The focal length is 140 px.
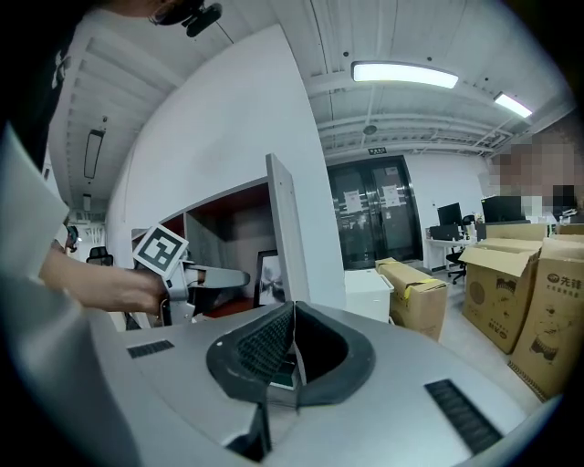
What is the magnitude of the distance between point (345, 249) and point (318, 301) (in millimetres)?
2784

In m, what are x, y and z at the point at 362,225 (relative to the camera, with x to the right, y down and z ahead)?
(1.499, -0.166, 2.802)

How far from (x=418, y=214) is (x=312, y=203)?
3.325 metres

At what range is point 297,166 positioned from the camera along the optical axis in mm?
356

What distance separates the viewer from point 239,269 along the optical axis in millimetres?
403

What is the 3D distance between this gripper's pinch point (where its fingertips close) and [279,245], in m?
0.125

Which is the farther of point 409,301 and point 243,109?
point 409,301

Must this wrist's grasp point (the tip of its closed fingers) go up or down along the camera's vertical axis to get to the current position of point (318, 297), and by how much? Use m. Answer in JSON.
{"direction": "down", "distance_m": 0.118}

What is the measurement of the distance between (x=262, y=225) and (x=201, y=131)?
57.3 cm

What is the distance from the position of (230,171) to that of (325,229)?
36.4cm

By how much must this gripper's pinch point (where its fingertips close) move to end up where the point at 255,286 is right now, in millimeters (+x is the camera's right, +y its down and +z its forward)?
(-91, 86, 231)

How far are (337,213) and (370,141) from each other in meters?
1.742

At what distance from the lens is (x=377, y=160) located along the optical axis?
264.7cm

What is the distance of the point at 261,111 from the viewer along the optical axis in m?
0.388

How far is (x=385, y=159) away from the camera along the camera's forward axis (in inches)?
101.84

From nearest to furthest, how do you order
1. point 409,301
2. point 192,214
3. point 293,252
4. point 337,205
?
point 293,252, point 192,214, point 409,301, point 337,205

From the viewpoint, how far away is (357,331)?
0.199 feet

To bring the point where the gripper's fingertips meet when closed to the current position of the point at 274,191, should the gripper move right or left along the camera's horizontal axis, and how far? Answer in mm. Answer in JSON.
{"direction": "left", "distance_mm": 26}

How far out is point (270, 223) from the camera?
371mm

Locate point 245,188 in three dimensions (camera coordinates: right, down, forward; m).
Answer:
(-0.088, -0.084, 0.240)

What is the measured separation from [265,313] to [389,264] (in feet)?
4.470

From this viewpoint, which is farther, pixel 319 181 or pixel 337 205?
pixel 337 205

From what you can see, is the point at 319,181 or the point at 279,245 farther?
the point at 319,181

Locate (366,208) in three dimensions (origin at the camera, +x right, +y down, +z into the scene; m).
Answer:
(1.583, -0.545, 2.770)

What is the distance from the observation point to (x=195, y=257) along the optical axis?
31.3cm

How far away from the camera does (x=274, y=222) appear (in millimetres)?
228

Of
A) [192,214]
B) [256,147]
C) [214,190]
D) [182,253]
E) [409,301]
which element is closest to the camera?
[182,253]
